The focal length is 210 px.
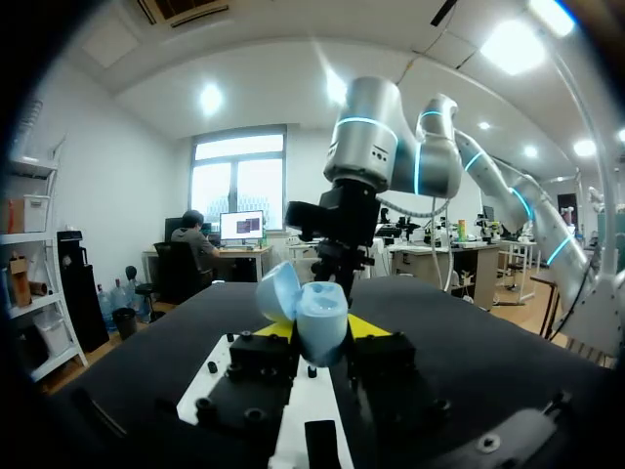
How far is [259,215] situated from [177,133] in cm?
197.2

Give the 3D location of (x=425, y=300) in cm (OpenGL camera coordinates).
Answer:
(24.1, -14.3, -41.8)

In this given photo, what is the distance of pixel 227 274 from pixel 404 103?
287.8cm

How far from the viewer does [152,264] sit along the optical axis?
1889mm

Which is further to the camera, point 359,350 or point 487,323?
point 487,323

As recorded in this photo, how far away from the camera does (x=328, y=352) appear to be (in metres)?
0.092

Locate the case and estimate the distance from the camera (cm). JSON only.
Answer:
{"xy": [319, 317], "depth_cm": 8.8}

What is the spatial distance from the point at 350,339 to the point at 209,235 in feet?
8.124

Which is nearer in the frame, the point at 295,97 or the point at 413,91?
the point at 413,91

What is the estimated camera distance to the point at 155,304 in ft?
5.558

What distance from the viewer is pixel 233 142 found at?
277.1 centimetres

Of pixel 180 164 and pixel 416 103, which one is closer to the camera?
pixel 416 103

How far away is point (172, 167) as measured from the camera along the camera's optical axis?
2441 mm

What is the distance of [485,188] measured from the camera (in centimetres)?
46.6

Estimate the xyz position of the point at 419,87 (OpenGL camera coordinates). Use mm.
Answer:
(1070, 1654, -1601)

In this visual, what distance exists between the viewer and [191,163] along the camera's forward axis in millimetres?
2740

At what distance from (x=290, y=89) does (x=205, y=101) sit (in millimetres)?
1029

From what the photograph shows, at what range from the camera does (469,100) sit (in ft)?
5.138
